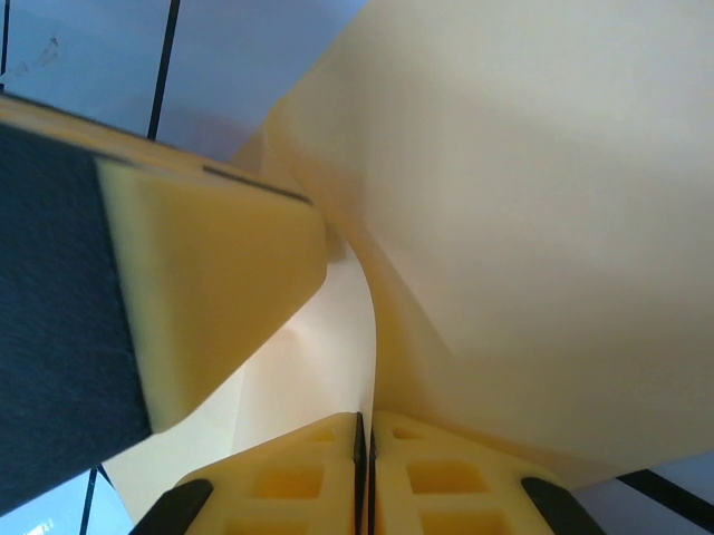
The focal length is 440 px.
From the lens, the point at (541, 457) is about 76 mm away.
The point at (600, 96) has a depth from the camera of 67 mm.
From the look of it, the point at (437, 280) is 84 mm from the camera.
Depth-wise, the point at (111, 106) exceeds the point at (485, 181) by 58 mm.
The range from the camera to the point at (61, 39) is 147 mm.
